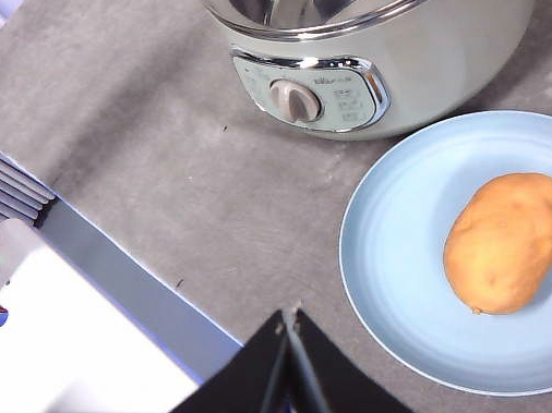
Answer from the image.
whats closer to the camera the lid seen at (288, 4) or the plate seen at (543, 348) plate
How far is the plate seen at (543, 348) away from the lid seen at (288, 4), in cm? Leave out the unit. 36.1
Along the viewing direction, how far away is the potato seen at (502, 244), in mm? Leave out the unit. 286
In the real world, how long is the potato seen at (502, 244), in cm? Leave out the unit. 9.2
